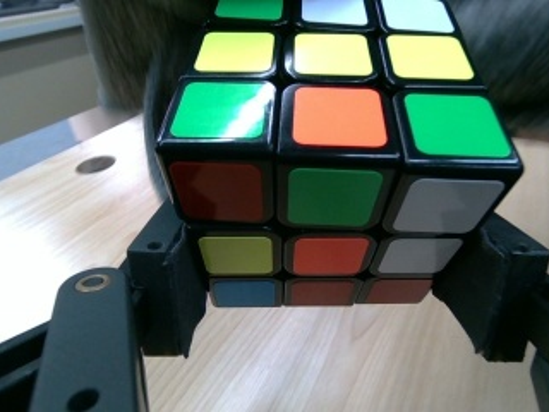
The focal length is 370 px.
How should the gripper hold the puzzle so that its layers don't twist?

Grip opposite sides evenly and gently.

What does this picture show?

A black gripper holds a scrambled Rubik's cube with colourful stickers above a light wood-grain table.

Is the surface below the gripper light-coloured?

Yes, the surface below the gripper is light-coloured.

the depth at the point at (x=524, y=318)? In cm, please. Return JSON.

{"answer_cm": 6.4}

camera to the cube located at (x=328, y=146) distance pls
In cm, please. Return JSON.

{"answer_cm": 5.3}

